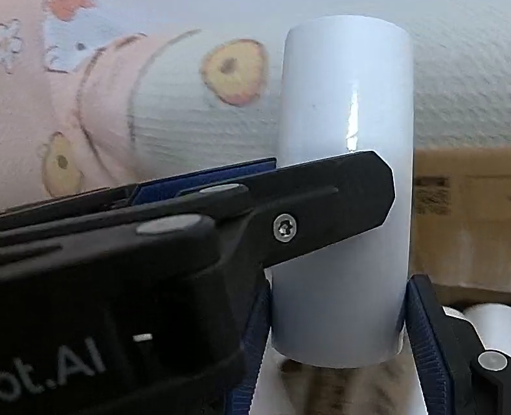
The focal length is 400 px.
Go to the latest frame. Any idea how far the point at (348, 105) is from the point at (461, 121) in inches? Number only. 5.8
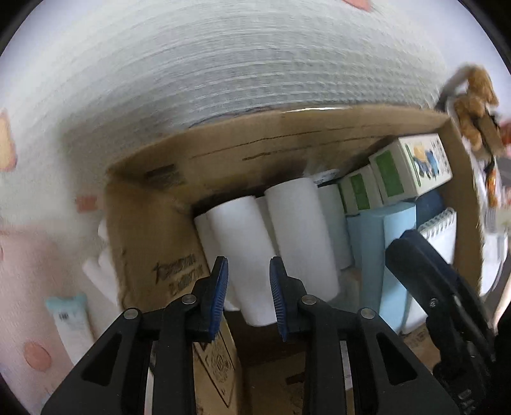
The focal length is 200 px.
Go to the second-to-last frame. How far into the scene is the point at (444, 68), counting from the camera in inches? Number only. 7.7
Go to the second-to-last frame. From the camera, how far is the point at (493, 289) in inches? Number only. 9.4
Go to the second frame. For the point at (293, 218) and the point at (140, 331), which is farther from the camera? point at (293, 218)
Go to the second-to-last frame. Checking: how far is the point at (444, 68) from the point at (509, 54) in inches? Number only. 1.5
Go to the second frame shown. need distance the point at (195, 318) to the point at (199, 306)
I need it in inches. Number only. 0.3
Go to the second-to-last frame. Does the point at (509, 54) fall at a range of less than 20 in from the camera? yes
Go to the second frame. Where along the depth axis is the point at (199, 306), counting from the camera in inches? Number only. 3.0
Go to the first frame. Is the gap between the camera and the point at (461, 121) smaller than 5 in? no
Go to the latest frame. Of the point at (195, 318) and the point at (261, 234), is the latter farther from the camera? yes
